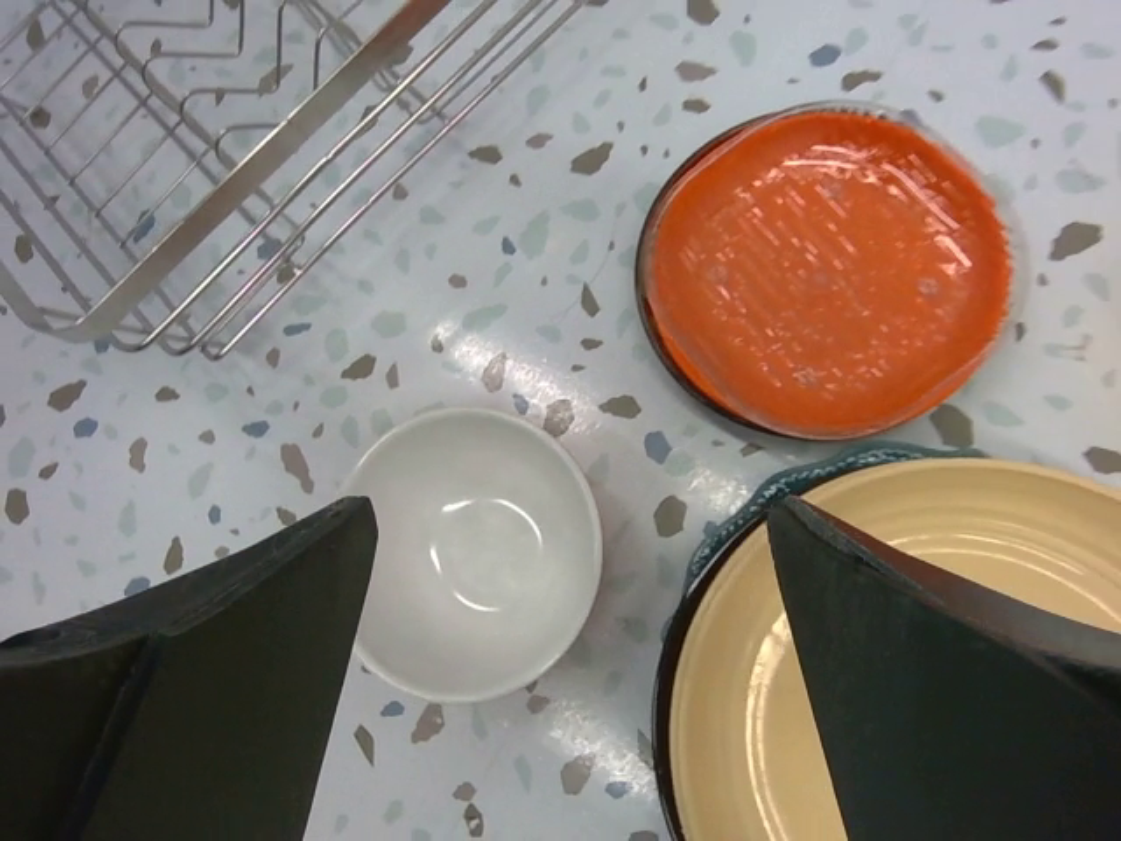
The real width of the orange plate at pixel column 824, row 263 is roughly 15.3 centimeters.
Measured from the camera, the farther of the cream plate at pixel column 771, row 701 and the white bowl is the white bowl.
